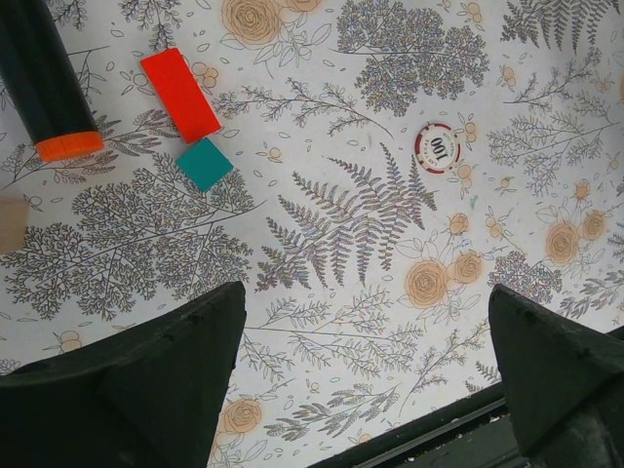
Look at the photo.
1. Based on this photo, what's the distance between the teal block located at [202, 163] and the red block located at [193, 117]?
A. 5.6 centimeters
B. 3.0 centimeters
B
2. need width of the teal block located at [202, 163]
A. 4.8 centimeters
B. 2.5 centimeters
B
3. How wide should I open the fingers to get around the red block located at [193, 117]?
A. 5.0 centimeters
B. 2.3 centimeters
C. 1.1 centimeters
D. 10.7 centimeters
B
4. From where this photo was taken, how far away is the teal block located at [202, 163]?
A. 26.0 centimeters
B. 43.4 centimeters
A
